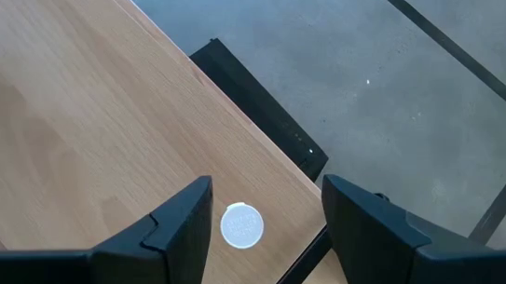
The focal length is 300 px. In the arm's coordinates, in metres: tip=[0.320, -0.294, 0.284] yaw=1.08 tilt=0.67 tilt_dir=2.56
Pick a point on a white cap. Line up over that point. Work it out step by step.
White cap: pixel (242, 224)
Spot straight below the gripper: (244, 212)
Offset right in the picture ≈ -0.001 m
Offset up in the picture ≈ -0.009 m
Picture right, in the arm's axes = (cos(yaw), sin(yaw)) = (cos(1.08), sin(1.08)) = (0.471, 0.882)
Picture up, in the arm's axes = (-sin(yaw), cos(yaw)) = (-0.882, 0.471)
Move = offset right × picture right + offset up × picture up = -0.001 × (0.471, 0.882) + (-0.009) × (-0.882, 0.471) = (0.007, -0.005) m
New position = tip + move = (0.320, -0.294) + (0.007, -0.005) = (0.327, -0.299) m
Distance to move = √(0.007² + (-0.005)²) = 0.009 m
Lined up before the move (within 0.02 m)? 0.009 < 0.02, so yes
